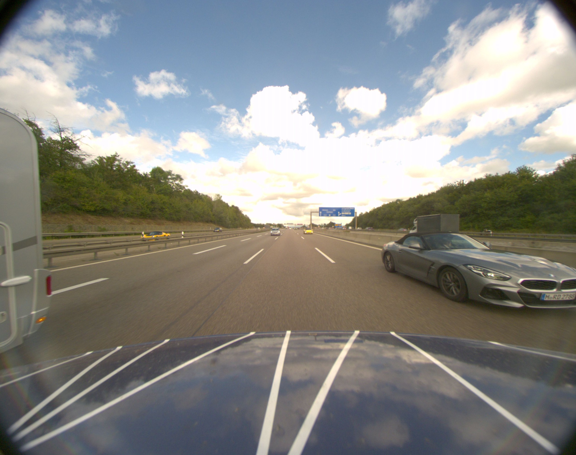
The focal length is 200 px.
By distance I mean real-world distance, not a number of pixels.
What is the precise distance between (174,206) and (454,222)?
57028 millimetres

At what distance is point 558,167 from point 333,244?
7030cm

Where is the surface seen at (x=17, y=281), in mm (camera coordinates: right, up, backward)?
(-2743, -519, -2039)

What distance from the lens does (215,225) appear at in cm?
7689

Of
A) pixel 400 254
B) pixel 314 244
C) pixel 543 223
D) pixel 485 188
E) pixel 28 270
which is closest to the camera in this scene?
pixel 28 270

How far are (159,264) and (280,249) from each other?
298 inches

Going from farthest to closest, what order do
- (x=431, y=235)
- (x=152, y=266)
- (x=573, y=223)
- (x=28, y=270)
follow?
(x=573, y=223) → (x=431, y=235) → (x=152, y=266) → (x=28, y=270)

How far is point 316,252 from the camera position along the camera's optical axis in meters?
13.5

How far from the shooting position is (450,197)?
236 ft

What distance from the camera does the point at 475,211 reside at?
5655 cm

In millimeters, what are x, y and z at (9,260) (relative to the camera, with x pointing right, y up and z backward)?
(-2769, -298, -2001)

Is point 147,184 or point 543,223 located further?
point 147,184

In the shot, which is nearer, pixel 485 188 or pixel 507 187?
pixel 507 187

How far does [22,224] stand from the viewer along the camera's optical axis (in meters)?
2.11

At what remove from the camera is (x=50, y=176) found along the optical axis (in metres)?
2.37

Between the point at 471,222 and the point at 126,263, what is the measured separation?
32538 millimetres

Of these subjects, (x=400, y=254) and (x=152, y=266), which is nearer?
(x=400, y=254)

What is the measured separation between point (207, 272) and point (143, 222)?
40.8 metres

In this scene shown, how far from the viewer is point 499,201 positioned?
173 ft

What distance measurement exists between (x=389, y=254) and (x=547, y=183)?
201 feet

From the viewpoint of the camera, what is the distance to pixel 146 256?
12.7 m

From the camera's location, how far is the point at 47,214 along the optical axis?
2.32 m

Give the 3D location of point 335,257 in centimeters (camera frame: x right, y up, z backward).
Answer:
(259, -153, -1133)
